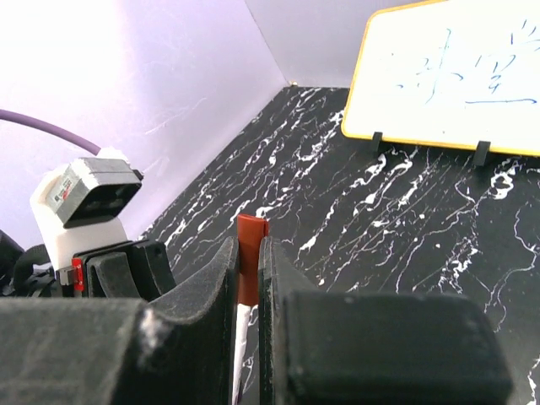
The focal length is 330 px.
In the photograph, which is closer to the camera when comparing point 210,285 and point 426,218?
point 210,285

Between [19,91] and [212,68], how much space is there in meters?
0.37

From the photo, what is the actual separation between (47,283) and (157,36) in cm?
58.7

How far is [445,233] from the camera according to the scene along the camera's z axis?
393mm

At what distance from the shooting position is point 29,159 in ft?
1.93

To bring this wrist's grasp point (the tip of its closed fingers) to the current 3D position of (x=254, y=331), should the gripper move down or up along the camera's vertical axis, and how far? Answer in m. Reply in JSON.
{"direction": "down", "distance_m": 0.146}

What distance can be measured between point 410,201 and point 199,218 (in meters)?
0.39

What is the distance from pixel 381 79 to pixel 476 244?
29.3cm

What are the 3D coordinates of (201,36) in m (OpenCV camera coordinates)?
(-0.150, -0.366, 0.714)

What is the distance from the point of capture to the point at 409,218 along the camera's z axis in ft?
1.41

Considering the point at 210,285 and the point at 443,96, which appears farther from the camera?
the point at 443,96

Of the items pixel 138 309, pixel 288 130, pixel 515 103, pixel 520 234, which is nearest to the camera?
pixel 138 309

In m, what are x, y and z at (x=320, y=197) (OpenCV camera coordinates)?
(0.079, -0.014, 0.532)

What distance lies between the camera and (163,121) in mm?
714

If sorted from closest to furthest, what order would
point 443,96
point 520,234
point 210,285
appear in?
point 210,285 < point 520,234 < point 443,96

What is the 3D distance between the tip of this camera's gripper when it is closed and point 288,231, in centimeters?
36.9

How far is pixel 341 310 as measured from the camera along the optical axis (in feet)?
0.11

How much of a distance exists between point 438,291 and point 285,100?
0.59m

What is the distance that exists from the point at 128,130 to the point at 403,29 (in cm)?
53.6

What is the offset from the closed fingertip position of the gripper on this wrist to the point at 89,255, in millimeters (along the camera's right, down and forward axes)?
(-102, 13, 51)

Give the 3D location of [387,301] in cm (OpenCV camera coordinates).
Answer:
(1.2, 1.0, 3.4)

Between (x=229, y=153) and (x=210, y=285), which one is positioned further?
(x=229, y=153)

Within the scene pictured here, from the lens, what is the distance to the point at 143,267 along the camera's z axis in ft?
0.75

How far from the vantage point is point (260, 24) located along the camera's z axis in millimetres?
778

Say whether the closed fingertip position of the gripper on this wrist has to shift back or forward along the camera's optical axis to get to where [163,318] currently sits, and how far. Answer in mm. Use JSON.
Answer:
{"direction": "back", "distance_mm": 110}

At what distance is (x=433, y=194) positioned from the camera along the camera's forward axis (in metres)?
0.44

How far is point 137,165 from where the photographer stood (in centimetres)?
70.6
